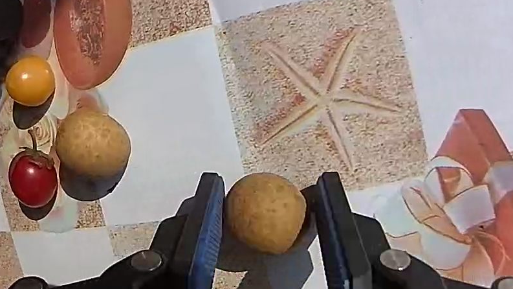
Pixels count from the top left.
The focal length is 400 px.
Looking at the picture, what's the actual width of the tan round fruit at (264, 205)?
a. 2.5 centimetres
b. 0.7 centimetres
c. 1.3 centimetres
a
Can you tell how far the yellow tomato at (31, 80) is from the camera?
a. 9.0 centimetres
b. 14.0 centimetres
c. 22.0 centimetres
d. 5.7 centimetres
b
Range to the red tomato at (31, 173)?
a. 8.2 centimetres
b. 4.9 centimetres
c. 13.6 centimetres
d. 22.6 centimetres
c
